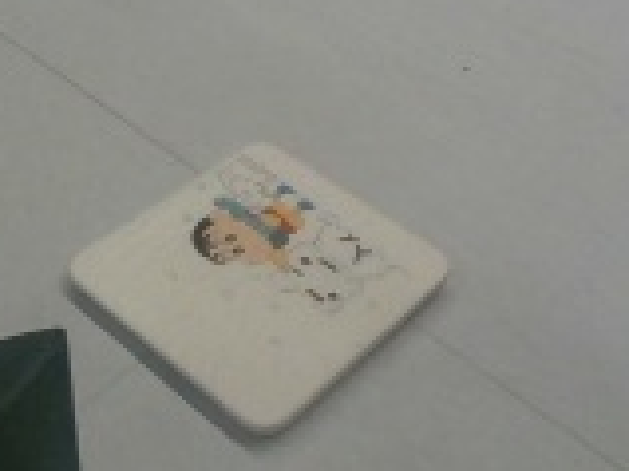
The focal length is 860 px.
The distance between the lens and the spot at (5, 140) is 20.7 centimeters.
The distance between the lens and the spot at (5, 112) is 21.4 centimeters.
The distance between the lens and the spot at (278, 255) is 17.7 centimeters.
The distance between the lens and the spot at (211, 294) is 17.0 centimeters.
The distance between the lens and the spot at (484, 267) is 18.6 centimeters.
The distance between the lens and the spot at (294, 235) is 18.1 centimeters.
